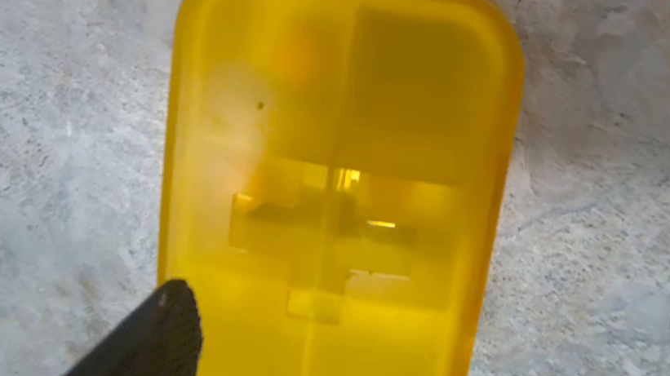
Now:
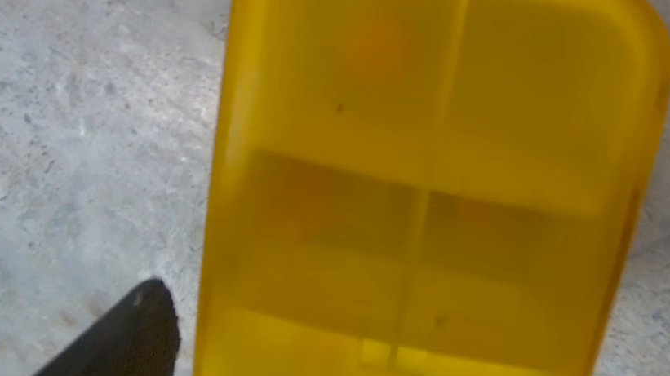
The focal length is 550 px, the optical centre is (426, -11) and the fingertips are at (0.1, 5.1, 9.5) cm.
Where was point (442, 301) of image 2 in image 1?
[353, 257]
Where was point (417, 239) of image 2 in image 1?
[330, 208]
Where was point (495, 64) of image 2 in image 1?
[381, 67]
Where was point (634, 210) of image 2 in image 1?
[502, 181]
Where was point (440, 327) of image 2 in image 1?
[352, 278]
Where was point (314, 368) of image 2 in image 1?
[250, 316]
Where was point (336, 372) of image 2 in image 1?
[267, 319]
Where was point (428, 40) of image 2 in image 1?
[332, 49]
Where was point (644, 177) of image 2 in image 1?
[507, 154]
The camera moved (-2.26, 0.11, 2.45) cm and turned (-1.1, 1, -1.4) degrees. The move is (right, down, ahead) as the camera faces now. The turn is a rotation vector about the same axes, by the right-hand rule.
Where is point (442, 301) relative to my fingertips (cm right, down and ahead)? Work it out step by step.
Same point in image 1: (353, 257)
Lens distortion: small
Corrected for the turn = (353, 257) rotated by (1.1, -1, 1.4) degrees = (338, 243)
Shift in x = 338 - 442 = -104 px
Pixels from centre = 338 - 426 = -88 px
Depth = (focal length * move right - pixels from centre * move ahead) / shift = (550 * (-2.26) - (-88) * 2.45) / (-104) = (-1243 - (-215.6)) / (-104) = -1027.4 / (-104) = 9.9 cm
Right of the camera: about 0.3 cm
Down from the camera: about 5.2 cm
Offset = (right, down, depth) - fingertips = (0.3, 5.2, 9.9) - (0.1, 5.1, 9.5) = (0.2, 0.1, 0.4) cm
Between the fingers? yes
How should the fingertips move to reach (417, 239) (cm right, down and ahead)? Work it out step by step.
Same point in image 1: (330, 208)
Lens distortion: small
Corrected for the turn = (330, 208) rotated by (1.1, -1, 1.4) degrees = (316, 194)
Shift in x = 316 - 417 = -101 px
Pixels from centre = 316 - 426 = -110 px
Depth = (focal length * move right - pixels from centre * move ahead) / shift = (550 * (-2.26) - (-110) * 2.45) / (-101) = (-1243 - (-269.5)) / (-101) = -973.5 / (-101) = 9.6 cm
Right of the camera: about -0.1 cm
Down from the camera: about 4.1 cm
Offset = (right, down, depth) - fingertips = (-0.1, 4.1, 9.6) - (0.1, 5.1, 9.5) = (-0.2, -1.0, 0.1) cm
Between the fingers? maybe
